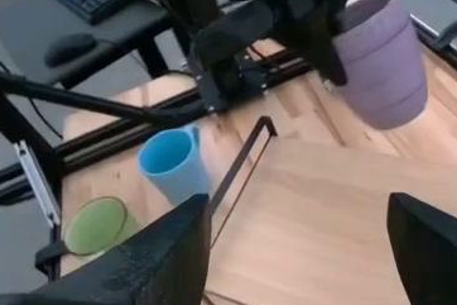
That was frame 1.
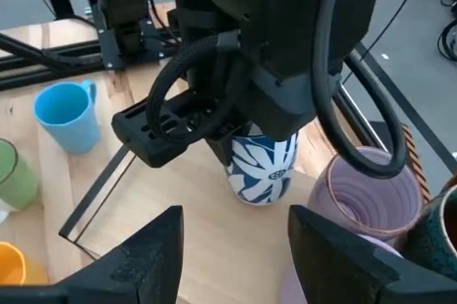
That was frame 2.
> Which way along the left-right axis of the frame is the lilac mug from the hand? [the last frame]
right
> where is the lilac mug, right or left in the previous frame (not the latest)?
right
